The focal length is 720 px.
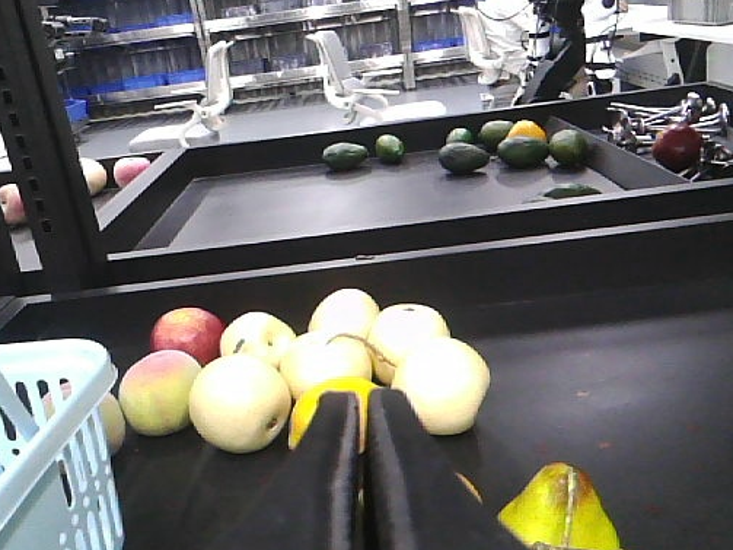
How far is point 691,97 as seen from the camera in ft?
5.00

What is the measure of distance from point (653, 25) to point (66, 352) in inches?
113.94

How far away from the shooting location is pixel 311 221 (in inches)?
48.22

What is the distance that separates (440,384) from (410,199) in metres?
0.73

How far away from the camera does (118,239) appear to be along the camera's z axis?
112.9cm

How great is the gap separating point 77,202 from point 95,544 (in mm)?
506

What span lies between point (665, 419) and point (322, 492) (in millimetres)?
585

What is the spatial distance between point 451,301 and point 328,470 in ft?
2.51

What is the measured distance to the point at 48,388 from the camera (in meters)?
0.52

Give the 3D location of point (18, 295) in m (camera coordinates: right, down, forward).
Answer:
(-0.454, 0.027, 0.940)

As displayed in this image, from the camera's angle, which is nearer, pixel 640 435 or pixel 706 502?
pixel 706 502

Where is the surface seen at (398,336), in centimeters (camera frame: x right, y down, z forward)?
(2.9, 5.7, 66.6)

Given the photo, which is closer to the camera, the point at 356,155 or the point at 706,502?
the point at 706,502

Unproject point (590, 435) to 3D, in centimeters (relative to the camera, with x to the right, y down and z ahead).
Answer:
(18.2, 13.1, 59.5)

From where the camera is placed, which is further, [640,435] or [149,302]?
[149,302]

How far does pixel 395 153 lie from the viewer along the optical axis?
152.7cm

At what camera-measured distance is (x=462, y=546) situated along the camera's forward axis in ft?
0.24

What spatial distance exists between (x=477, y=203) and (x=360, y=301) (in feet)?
1.75

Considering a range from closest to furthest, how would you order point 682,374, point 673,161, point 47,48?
point 682,374
point 47,48
point 673,161

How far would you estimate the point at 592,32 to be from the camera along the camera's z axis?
7.680 ft

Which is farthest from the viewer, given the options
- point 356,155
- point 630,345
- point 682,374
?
point 356,155

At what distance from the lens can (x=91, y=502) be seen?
473mm

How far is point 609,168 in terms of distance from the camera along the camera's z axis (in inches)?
49.49
